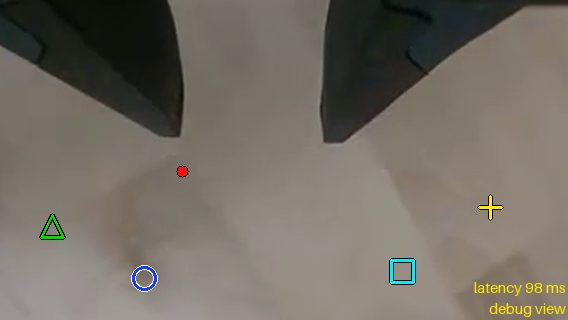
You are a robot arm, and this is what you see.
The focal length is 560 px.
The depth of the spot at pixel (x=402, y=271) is 16 cm.
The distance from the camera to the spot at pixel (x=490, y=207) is 17 cm.
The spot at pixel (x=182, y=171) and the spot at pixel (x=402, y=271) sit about 7 cm from each other.
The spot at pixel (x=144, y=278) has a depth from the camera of 14 cm.
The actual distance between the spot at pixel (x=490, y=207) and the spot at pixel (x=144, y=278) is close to 10 cm.
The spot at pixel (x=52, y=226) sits 14 cm from the camera.
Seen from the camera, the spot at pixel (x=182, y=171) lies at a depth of 15 cm.
